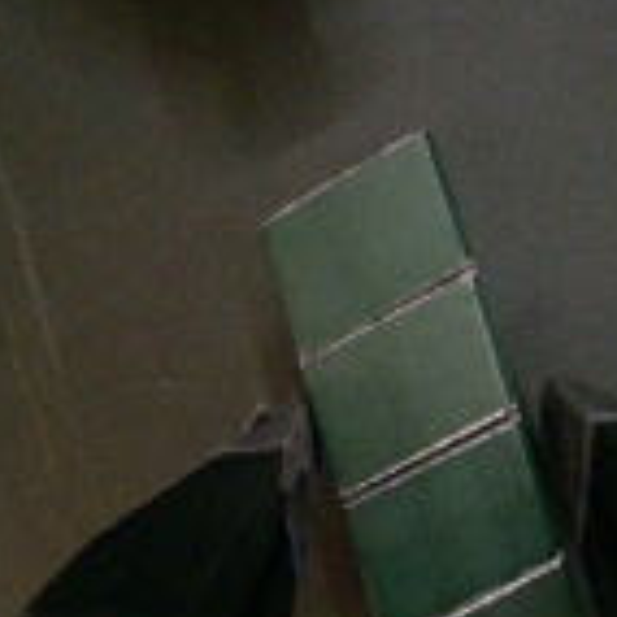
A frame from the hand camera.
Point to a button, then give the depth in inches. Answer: I don't see a button.
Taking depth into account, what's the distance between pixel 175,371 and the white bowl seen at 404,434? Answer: I don't see the white bowl anywhere in the frame.
Give the pixel coordinates of a dark green four-segment block. Answer: 384,258
